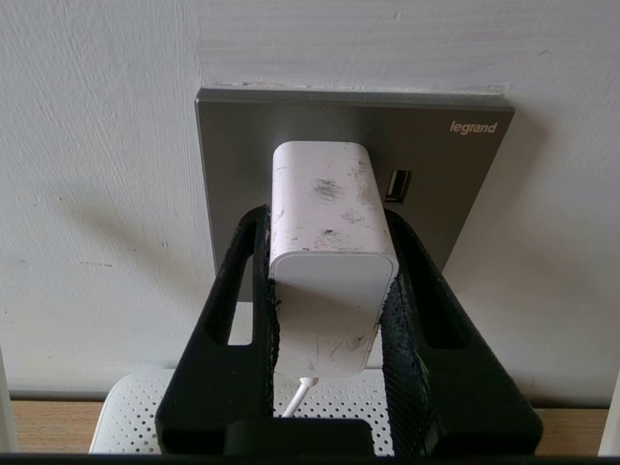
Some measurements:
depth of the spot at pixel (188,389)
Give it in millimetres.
71 mm.
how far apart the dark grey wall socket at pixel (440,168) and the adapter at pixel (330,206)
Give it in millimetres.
45 mm.
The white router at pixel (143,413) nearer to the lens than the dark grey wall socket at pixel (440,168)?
No.
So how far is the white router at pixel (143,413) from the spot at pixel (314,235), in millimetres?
156 mm.
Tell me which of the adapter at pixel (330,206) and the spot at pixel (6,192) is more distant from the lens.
The spot at pixel (6,192).
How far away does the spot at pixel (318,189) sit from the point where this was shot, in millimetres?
108 mm.
